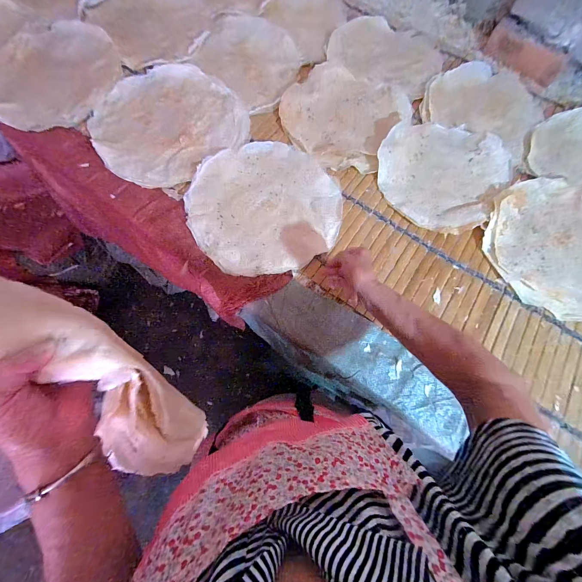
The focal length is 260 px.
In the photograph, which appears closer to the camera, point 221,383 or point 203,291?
point 203,291

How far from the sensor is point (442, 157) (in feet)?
2.175

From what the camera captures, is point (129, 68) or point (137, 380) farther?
point (129, 68)

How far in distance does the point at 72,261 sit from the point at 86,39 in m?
0.721

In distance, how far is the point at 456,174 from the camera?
0.645m

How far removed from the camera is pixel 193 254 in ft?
1.796

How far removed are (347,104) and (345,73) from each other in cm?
10.6

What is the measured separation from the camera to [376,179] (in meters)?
0.632

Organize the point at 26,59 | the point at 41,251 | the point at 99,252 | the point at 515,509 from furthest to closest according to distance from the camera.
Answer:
the point at 99,252 > the point at 41,251 > the point at 26,59 > the point at 515,509

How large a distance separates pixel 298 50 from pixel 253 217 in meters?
0.590

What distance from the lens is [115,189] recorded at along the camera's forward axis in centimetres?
59.4

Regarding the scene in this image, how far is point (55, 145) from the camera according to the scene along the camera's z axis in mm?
628

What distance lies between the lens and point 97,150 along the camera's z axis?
0.620 metres

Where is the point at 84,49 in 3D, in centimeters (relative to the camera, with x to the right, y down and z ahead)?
(-56.1, -65.7, 71.4)

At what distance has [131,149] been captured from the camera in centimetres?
62.4

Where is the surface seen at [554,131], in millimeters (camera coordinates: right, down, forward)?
(693, -420, 691)

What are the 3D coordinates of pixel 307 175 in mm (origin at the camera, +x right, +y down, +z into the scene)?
(38, -273, 623)

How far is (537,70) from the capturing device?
75.5cm

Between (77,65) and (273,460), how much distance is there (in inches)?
41.24

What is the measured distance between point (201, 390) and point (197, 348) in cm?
19.5

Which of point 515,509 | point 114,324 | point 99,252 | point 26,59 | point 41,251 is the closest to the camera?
point 515,509

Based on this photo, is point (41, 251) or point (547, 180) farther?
point (41, 251)

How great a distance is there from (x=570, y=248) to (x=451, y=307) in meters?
0.313
